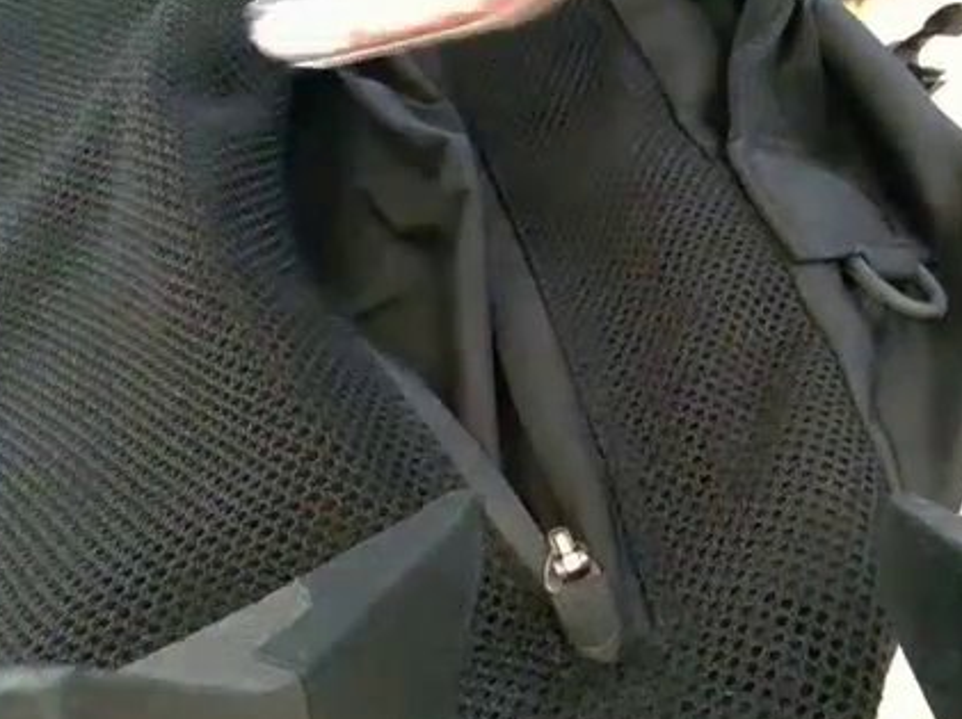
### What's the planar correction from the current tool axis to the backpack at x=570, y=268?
1.6 centimeters left, 2.6 centimeters up.

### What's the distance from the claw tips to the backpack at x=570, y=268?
8.4 centimeters.

